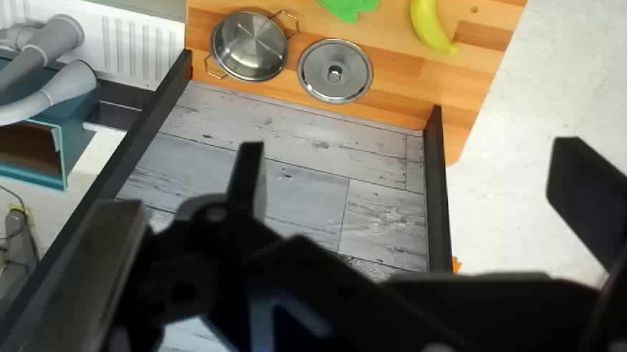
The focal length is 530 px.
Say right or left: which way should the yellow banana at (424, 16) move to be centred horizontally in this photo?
left
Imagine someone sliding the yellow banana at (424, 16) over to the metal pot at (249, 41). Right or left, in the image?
left
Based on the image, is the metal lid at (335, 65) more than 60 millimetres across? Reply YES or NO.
YES
